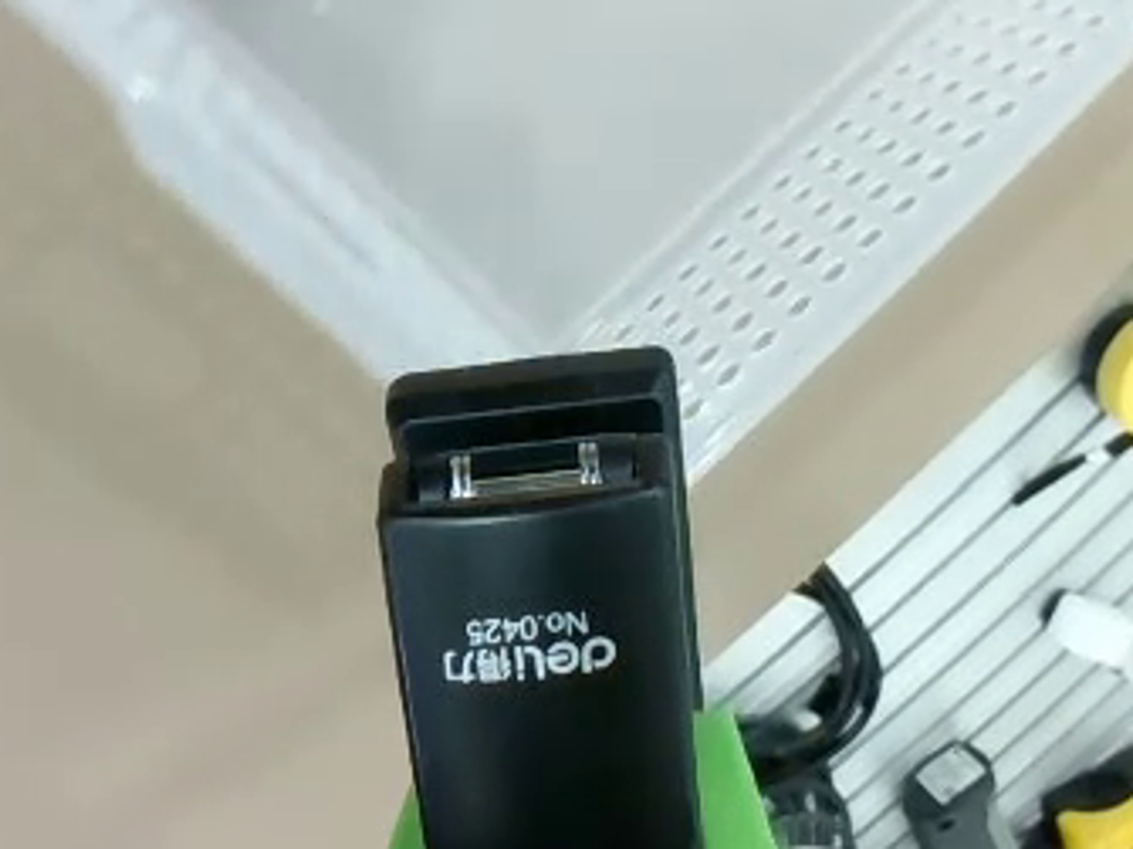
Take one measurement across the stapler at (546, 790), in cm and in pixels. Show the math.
Actual size ≈ 2.7 cm
Opposite edges: (416, 802), (699, 778)
Apparent size = sqrt((699 - 416)^2 + (802 - 778)^2) = 284 px
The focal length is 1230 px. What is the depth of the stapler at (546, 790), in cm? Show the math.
Distance from the camera = focal length * actual size / apparent size = 1230 * 2.7 / 284 = 11.7 cm
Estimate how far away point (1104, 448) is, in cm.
54.8
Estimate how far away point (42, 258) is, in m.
0.30
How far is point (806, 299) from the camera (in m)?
0.29
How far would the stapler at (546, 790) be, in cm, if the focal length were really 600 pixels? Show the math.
Distance from the camera = focal length * actual size / apparent size = 600 * 2.7 / 284 = 5.7 cm
